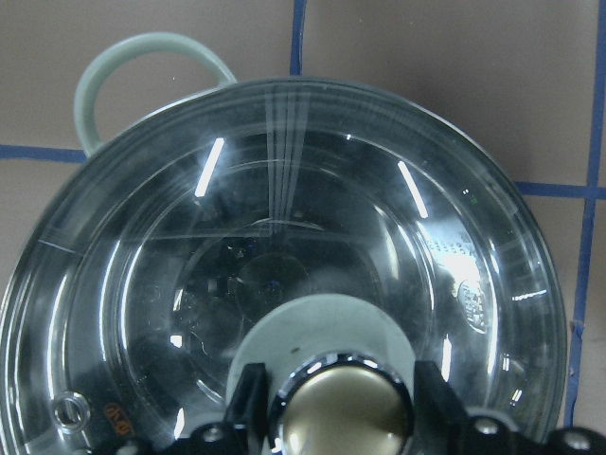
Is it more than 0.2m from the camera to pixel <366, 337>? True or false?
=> false
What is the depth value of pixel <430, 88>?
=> ~0.323m
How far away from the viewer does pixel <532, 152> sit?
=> ~0.335m
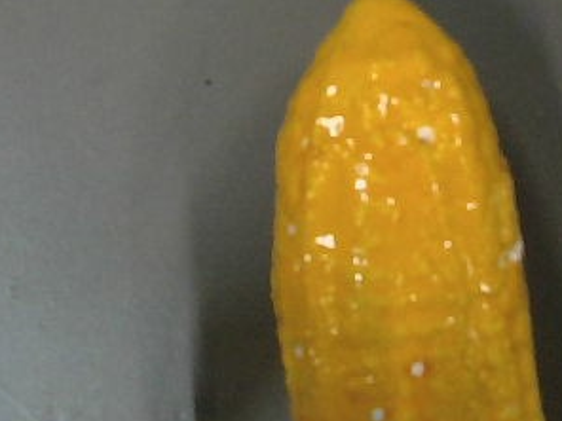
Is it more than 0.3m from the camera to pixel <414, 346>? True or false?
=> false
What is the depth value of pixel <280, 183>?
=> ~0.136m
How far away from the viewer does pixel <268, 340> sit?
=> ~0.165m
